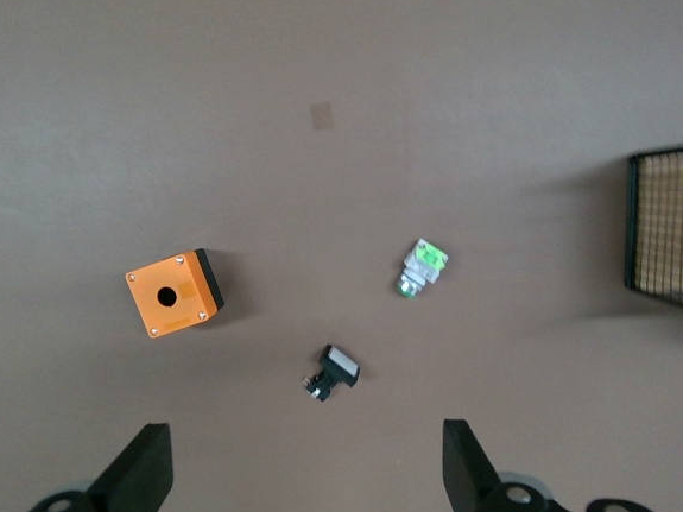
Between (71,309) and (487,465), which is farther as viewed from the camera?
(71,309)

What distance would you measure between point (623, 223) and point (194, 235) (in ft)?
1.645

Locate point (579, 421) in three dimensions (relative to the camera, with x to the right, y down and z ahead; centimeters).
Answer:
(29.3, 20.4, 56.5)

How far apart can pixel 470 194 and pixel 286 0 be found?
11.76 inches

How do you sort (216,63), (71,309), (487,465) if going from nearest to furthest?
(487,465)
(216,63)
(71,309)

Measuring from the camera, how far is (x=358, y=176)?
1.744ft

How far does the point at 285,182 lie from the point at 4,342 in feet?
1.348

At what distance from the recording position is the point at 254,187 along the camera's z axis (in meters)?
0.536

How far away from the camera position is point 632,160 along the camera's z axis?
1.700ft

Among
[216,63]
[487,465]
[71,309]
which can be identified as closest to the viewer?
[487,465]

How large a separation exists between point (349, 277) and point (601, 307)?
11.87 inches

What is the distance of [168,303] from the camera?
0.500 meters

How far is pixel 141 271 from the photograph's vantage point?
48.9 cm

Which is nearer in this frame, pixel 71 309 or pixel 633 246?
pixel 633 246

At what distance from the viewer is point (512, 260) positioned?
0.541 meters

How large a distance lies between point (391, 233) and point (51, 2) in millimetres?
464

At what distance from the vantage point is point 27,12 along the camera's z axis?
1.691 feet

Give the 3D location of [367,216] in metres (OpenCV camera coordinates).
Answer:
(0.030, -0.046, 0.538)

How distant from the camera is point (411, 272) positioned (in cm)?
51.9

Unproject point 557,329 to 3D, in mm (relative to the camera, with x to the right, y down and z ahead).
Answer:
(259, 88, 550)

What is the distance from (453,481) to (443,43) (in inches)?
19.18

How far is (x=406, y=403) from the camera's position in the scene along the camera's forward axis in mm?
568

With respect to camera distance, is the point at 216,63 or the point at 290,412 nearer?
the point at 216,63
